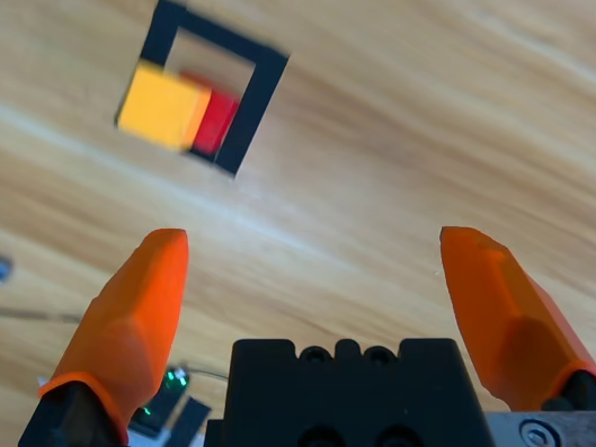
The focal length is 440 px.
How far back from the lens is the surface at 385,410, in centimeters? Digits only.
7.0
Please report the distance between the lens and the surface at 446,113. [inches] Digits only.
13.3
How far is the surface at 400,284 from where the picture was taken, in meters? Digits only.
0.375
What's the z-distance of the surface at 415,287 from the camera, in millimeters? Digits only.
376
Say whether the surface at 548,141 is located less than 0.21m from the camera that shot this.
no
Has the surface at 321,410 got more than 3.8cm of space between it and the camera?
yes
